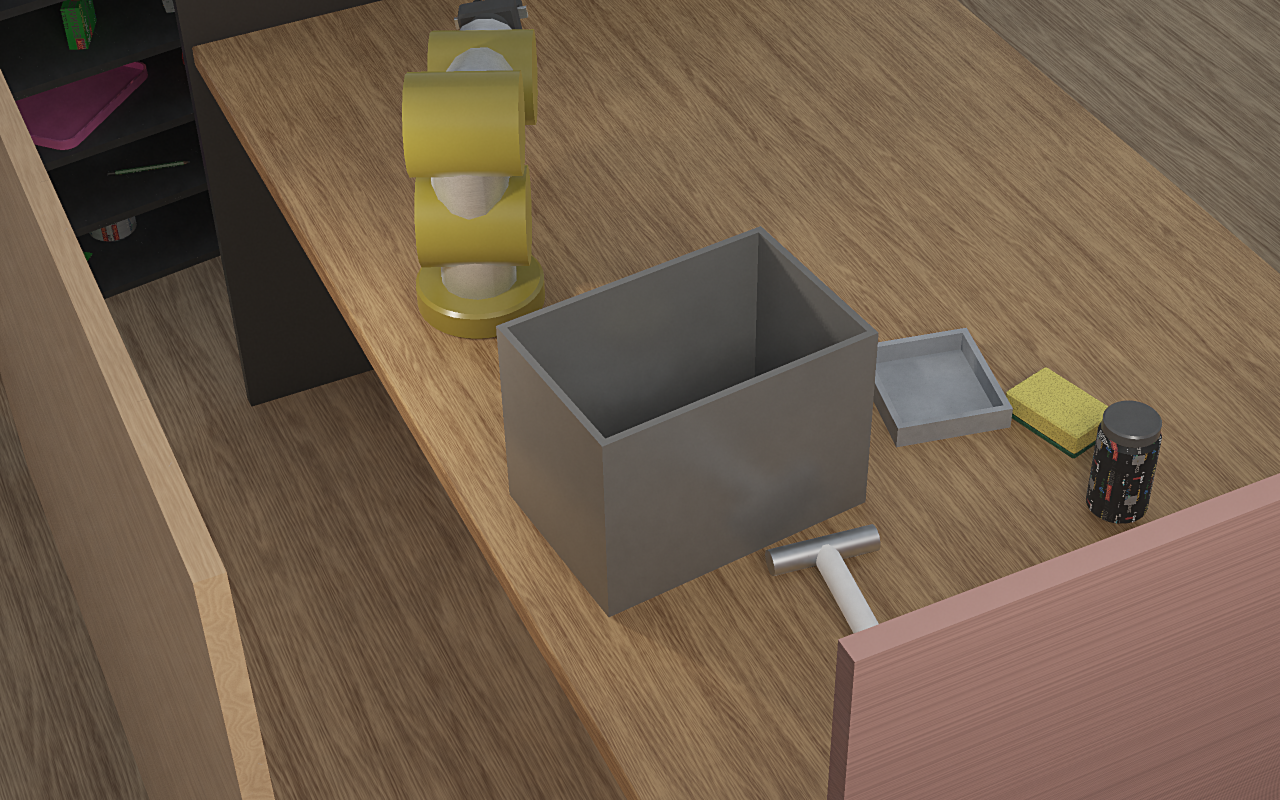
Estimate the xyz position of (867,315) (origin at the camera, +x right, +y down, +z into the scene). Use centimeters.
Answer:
(25.5, -9.5, 229.5)

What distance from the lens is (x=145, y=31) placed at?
320.6 centimetres

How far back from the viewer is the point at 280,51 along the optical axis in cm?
274.0

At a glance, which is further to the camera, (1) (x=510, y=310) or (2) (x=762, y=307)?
(1) (x=510, y=310)

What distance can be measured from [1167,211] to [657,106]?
65.1 cm

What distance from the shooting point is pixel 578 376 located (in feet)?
6.65

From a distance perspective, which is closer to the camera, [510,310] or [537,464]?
[537,464]

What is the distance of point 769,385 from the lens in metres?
1.88

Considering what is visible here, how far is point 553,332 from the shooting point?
6.478 feet

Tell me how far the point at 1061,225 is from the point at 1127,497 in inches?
20.04

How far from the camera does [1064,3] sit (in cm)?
404.4

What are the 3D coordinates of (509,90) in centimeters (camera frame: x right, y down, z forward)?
(-13.4, -31.8, 210.5)

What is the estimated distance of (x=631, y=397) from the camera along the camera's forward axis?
208.7cm

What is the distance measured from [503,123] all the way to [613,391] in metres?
0.30

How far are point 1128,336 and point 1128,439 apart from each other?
1.064ft

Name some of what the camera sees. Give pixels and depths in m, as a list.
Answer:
- tray [937,388]: 2.194 m

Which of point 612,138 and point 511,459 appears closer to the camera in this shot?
point 511,459

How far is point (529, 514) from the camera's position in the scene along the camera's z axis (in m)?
2.05
